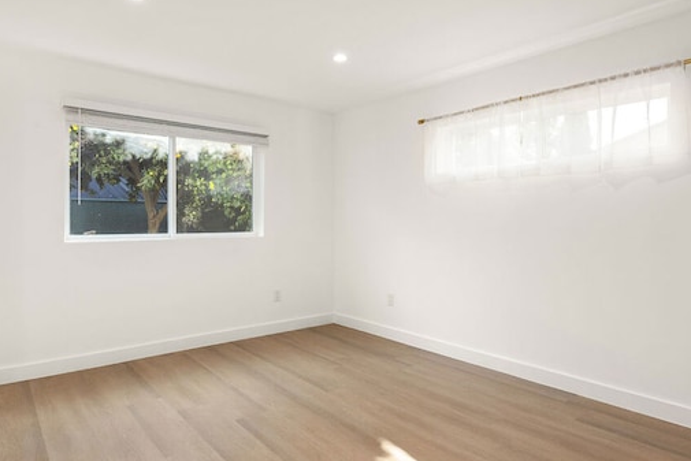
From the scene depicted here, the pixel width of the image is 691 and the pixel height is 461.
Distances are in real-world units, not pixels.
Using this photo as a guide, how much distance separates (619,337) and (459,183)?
1.62 metres

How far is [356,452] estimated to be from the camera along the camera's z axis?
2297mm

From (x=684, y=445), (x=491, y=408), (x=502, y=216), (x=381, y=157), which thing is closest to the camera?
(x=684, y=445)

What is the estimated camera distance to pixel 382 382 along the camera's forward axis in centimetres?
328

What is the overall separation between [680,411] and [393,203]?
2.67 m

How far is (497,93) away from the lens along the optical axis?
352 centimetres

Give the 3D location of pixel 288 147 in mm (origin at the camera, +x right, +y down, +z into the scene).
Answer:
(-609, -884, 4713)

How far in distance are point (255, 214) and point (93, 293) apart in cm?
165

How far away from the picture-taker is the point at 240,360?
3731 millimetres

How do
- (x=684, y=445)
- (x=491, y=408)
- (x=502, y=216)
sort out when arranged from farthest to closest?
1. (x=502, y=216)
2. (x=491, y=408)
3. (x=684, y=445)

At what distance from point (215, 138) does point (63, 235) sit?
1.51 meters

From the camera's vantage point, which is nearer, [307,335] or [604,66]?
[604,66]

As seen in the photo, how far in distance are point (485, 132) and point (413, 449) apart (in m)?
2.40

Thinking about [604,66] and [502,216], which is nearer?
[604,66]

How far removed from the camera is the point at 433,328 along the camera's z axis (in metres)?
4.03

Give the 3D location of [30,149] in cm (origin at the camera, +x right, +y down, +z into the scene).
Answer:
(-230, -59, 323)

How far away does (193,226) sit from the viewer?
13.7 feet

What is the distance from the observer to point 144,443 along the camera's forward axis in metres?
2.36

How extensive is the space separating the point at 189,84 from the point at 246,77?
22.9 inches

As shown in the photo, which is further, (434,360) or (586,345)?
(434,360)

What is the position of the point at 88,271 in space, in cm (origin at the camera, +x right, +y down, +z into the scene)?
(-203, 32, 351)

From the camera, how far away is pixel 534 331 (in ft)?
10.8

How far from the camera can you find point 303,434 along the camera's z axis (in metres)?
2.47
